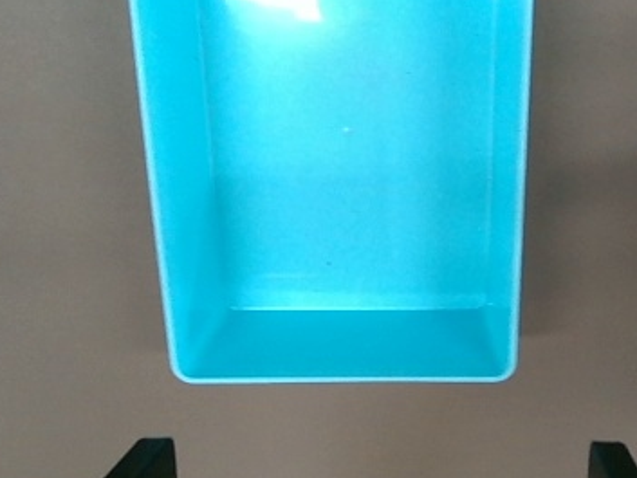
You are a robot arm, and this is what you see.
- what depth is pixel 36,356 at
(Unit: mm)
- About 642 millimetres from the camera.
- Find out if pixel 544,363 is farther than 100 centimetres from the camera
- No
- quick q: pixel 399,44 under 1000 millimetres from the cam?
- Yes
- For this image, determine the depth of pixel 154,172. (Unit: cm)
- 47 centimetres, roughly.
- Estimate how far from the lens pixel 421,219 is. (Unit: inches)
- Somewhere near 22 inches.
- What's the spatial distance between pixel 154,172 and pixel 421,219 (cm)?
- It's about 21 centimetres.
